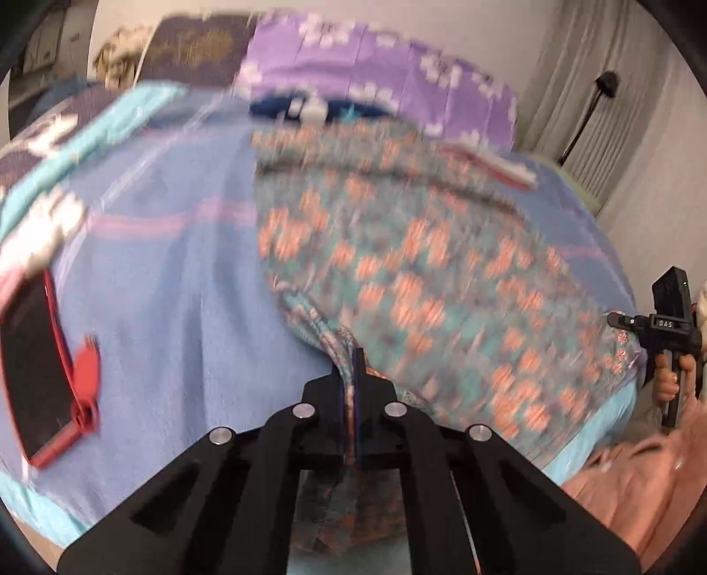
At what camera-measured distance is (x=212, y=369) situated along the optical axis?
0.432 feet

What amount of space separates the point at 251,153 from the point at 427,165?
290mm

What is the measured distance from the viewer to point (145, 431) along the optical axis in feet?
0.322

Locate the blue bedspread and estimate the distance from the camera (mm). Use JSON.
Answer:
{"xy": [177, 310], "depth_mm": 152}

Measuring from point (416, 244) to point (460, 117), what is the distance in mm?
1241

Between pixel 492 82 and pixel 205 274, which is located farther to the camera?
pixel 492 82

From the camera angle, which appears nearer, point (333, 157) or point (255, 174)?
point (255, 174)

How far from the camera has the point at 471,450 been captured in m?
0.061

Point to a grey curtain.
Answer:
(619, 146)

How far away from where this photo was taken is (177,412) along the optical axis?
0.366ft

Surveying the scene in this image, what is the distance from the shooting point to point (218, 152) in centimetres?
33.4

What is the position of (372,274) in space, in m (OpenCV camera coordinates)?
(0.017, -0.010, 0.204)

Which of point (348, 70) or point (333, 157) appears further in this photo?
point (348, 70)

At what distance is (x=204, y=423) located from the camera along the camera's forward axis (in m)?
0.112

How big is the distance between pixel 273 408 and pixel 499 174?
658 mm

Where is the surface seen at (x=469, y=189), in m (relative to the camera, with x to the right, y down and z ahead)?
(0.192, -0.159, 0.389)

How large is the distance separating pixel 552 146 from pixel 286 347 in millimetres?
1773

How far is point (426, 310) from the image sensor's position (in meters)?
0.191

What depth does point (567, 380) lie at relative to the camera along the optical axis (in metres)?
0.155
